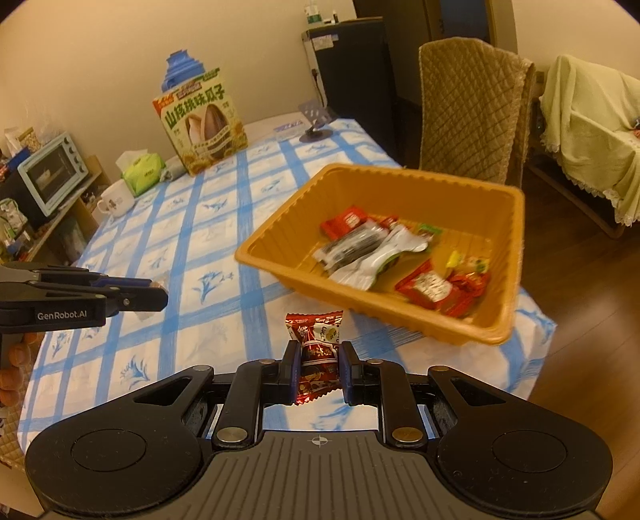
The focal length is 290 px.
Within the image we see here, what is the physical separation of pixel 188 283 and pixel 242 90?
3.905 feet

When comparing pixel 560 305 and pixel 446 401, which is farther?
pixel 560 305

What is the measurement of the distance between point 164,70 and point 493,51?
1.34 meters

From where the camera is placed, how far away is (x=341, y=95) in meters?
1.02

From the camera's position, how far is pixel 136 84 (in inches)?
40.44

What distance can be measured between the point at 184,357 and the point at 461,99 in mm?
930

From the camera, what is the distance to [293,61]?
3.706 feet

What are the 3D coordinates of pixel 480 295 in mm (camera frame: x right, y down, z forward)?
(160, 19, 267)

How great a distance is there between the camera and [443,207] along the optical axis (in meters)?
0.35

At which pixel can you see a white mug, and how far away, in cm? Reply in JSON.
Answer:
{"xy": [114, 200], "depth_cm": 67.2}

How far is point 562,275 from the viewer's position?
1063 mm

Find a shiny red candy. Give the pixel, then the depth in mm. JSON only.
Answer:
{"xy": [318, 352], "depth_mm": 139}

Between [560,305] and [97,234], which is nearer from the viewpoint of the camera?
[97,234]

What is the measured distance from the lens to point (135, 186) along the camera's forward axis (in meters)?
0.76

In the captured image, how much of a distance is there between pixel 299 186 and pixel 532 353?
1.496ft

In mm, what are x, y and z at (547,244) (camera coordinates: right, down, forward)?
(1179, -165, 1206)

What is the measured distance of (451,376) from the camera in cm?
8.1

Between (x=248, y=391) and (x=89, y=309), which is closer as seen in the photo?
(x=248, y=391)

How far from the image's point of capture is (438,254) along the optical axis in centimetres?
33.7

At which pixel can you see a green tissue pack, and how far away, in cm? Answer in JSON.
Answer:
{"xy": [142, 170], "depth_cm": 76.3}
